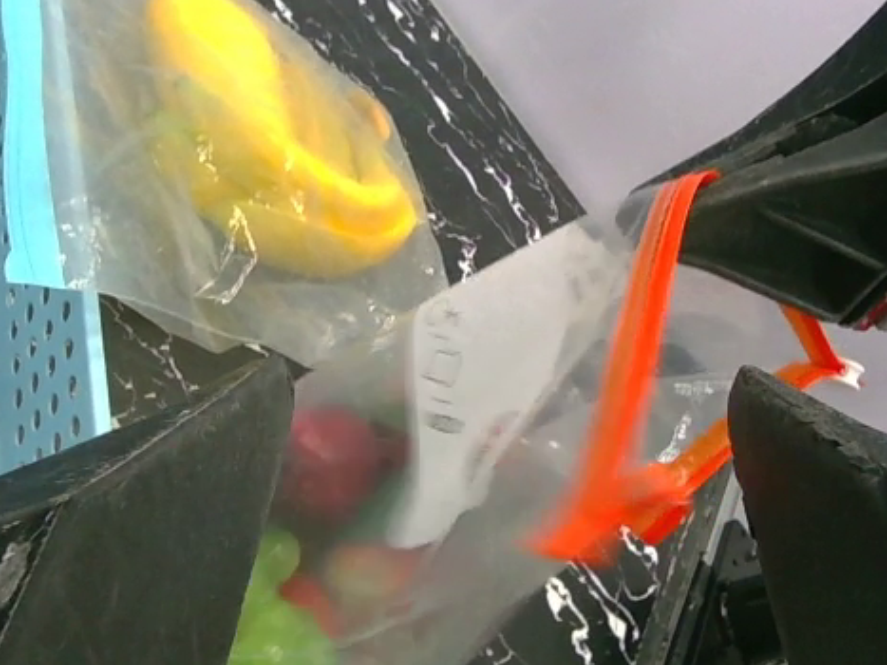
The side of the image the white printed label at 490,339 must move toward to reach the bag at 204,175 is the left.
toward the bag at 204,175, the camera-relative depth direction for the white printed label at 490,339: farther
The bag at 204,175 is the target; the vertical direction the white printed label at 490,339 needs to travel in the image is up.
